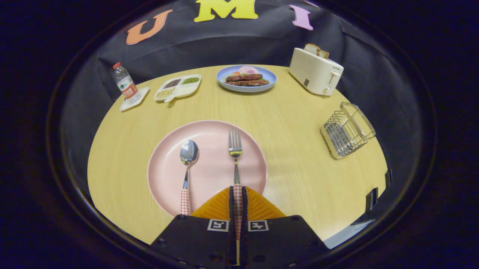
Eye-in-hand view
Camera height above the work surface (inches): 8.0
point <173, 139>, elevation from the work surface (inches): 0.9
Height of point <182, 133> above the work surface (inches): 0.8
